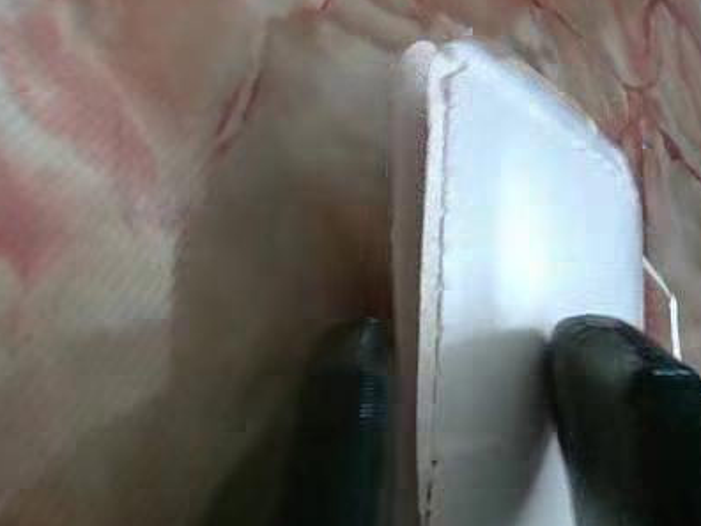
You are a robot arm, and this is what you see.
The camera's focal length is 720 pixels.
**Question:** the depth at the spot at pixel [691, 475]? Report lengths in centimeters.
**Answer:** 6 centimeters

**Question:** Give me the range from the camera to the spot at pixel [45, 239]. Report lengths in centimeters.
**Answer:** 9 centimeters

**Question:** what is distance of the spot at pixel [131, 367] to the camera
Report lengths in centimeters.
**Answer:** 9 centimeters

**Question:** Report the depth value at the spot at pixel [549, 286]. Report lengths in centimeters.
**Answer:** 11 centimeters

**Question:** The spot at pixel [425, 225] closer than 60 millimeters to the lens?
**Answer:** no

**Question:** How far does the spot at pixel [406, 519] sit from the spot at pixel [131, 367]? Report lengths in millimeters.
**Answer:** 38 millimeters

